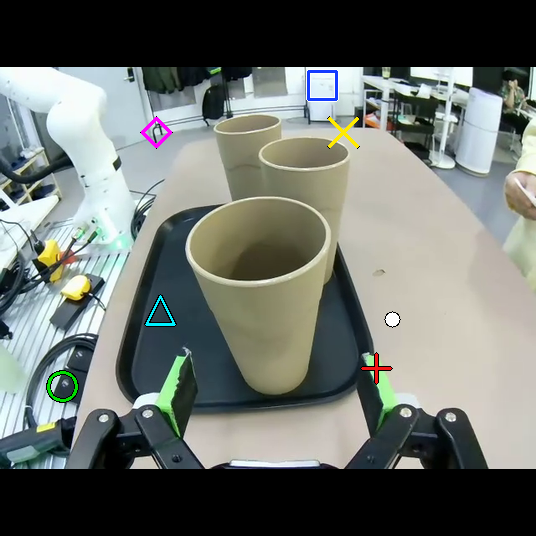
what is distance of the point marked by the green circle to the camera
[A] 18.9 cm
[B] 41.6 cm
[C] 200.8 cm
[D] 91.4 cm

[B]

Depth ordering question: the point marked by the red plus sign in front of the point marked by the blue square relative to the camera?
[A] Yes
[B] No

[A]

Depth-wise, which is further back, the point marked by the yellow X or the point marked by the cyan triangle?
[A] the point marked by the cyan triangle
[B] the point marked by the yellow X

[B]

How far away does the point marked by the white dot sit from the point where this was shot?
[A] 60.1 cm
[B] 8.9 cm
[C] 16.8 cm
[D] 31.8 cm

[D]

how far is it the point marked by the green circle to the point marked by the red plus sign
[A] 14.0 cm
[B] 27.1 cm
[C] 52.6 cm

[C]

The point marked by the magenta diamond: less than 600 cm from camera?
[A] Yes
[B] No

[A]

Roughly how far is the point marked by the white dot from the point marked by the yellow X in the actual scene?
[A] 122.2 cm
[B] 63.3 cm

[B]

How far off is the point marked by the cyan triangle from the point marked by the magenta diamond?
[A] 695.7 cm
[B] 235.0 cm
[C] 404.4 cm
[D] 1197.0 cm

[C]

